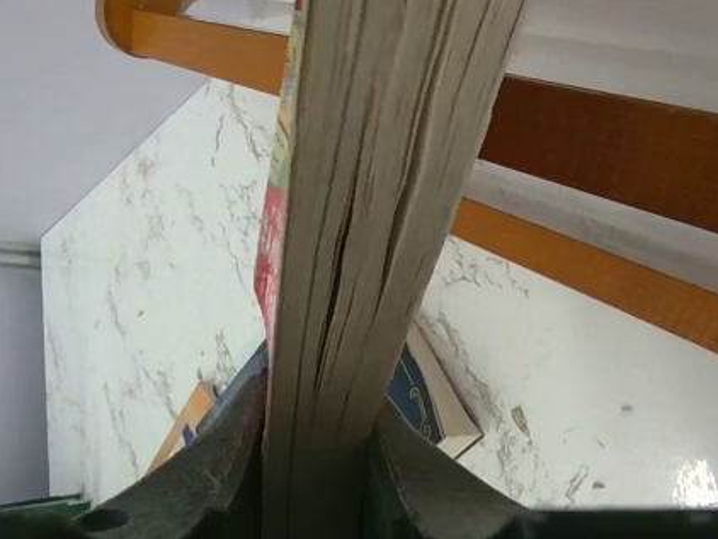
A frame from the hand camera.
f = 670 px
[request] Estimate, in the real 3D scene, the distance from the spot at pixel (398, 456) to the spot at pixel (228, 470).
[reply] ~1.0in
[request] Is the spot at pixel (633, 422) farther from the camera than the spot at pixel (104, 366), or is it the other way around?
[reply] the spot at pixel (104, 366)
[request] Estimate depth: the spot at pixel (398, 456).
[reply] ~3.9in
[request] Distance of the spot at pixel (601, 237) from the lens?
[reply] ~11.7in
[request] Could you work out the distance between the spot at pixel (601, 237) and the spot at pixel (577, 126)?
[reply] ~6.5in
[request] So how far away from us is the spot at pixel (433, 485) in this picture?
[reply] ~3.4in
